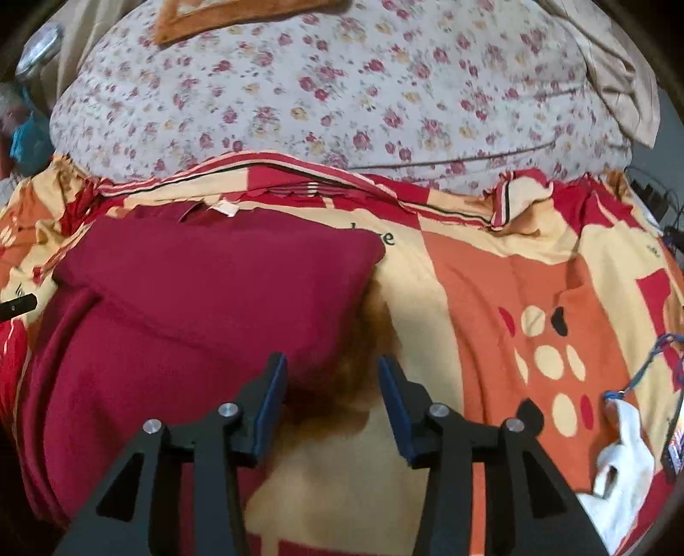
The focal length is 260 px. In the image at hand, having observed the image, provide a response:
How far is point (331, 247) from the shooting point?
8.14 inches

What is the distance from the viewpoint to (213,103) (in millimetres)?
322

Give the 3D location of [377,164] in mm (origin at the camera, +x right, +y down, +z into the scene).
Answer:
(68, -185, 345)

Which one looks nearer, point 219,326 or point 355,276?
point 219,326

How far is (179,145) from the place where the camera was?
354 millimetres

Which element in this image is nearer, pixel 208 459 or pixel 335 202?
pixel 208 459

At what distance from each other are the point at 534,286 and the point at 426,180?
0.714 ft

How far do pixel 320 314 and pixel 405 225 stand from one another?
0.661 feet

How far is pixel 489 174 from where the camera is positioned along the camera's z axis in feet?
1.062

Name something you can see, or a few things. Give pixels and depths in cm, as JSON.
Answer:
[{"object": "patterned bedsheet", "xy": [513, 300], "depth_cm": 22.6}, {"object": "floral quilt", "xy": [342, 94], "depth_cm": 31.2}]

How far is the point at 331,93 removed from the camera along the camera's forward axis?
31.2 cm

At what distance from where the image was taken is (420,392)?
88 millimetres

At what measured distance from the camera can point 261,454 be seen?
0.219 ft

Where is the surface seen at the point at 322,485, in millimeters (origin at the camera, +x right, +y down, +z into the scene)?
(-5, 117, 128)

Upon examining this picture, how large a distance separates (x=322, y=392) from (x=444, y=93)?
44.2 cm

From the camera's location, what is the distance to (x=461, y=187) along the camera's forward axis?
0.344 meters

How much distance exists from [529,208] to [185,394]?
17.22 inches

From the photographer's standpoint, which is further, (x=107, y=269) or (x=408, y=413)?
(x=107, y=269)
